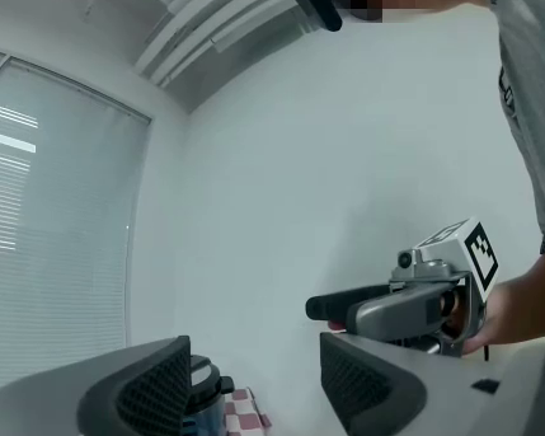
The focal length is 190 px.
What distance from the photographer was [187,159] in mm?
1267

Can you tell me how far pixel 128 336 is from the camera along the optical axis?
0.695 metres

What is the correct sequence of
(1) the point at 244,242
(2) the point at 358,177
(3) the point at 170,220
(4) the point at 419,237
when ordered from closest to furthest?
(4) the point at 419,237
(2) the point at 358,177
(1) the point at 244,242
(3) the point at 170,220

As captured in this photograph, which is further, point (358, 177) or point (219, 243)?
point (219, 243)

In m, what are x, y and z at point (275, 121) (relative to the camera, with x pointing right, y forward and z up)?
(0.018, 0.929, 0.486)

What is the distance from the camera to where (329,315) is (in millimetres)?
179

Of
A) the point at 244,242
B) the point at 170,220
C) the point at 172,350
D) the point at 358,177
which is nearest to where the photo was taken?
the point at 172,350

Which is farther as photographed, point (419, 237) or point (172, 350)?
point (419, 237)

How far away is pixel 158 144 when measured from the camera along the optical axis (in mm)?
1165

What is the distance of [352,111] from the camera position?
731mm

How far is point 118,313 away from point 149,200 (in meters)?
0.667

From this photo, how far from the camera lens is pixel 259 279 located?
73.7 centimetres

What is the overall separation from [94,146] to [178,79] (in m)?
1.091

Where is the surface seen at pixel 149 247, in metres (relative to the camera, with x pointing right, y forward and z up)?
(-0.697, 0.947, -0.153)

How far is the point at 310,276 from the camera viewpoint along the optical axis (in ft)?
2.107

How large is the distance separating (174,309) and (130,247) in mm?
447

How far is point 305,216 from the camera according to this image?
71.5cm

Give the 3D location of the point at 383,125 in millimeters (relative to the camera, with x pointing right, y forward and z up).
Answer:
(415, 654, 354)

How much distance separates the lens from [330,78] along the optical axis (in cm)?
83.1

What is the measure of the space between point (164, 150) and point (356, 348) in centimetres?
147.7

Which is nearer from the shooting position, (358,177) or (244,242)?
(358,177)

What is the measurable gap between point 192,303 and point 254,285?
0.418 meters

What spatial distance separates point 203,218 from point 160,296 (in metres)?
0.519
